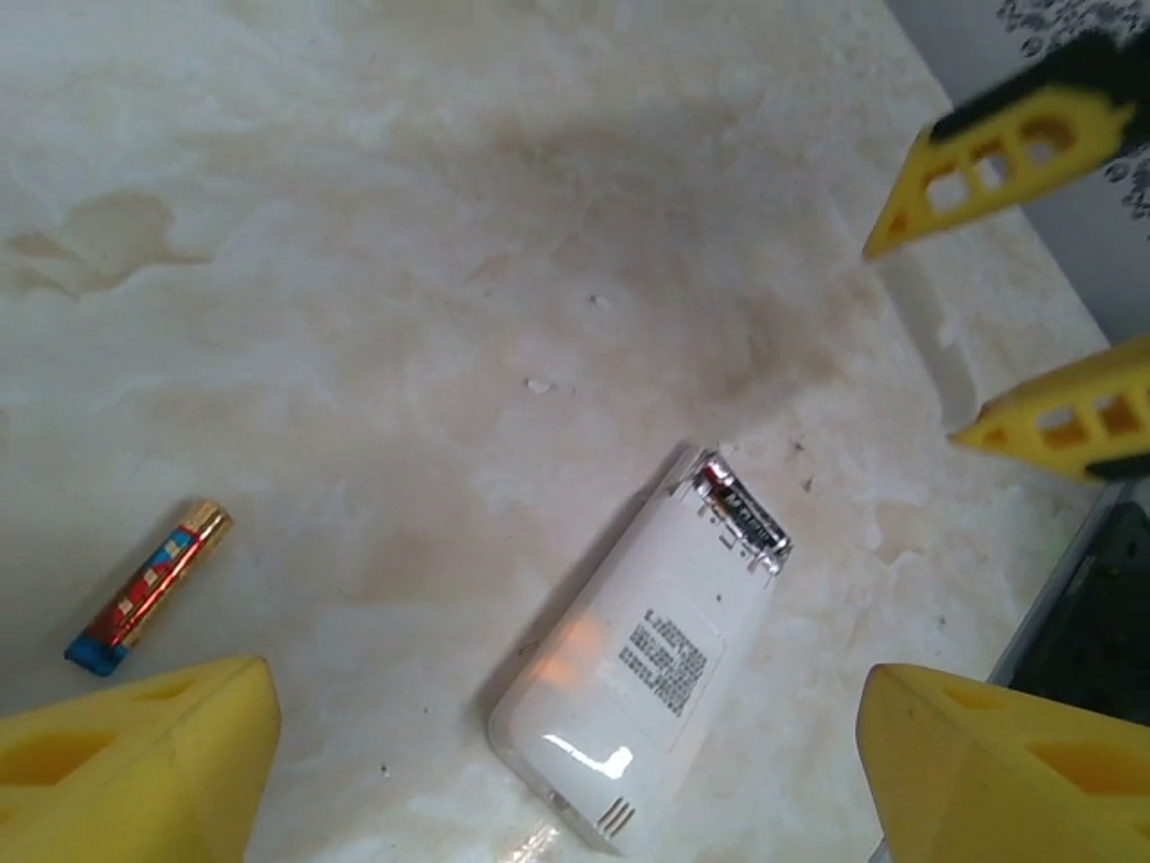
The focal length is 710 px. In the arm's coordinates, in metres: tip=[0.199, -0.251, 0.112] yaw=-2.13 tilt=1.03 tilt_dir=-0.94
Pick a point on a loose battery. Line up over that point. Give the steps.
Loose battery: at (148, 587)
Going straight down, the gripper lands at: (354, 736)
Error right in the image: about -0.052 m
Error up in the image: about 0.028 m
Image right, in the arm's axes = (cos(yaw), sin(yaw)) = (cos(-2.13), sin(-2.13)) = (-0.531, -0.848)
Image up, in the arm's axes = (-sin(yaw), cos(yaw)) = (0.848, -0.531)
Move = error right * image right + error up * image up = -0.052 * (-0.531, -0.848) + 0.028 * (0.848, -0.531) = (0.051, 0.029) m
Goal = tip + move = (0.199, -0.251) + (0.051, 0.029) = (0.250, -0.222) m
Length of the move = sqrt(0.051^2 + 0.029^2) = 0.059 m
Lined up to begin with (within 0.02 m)? 0.059 >= 0.02, so no
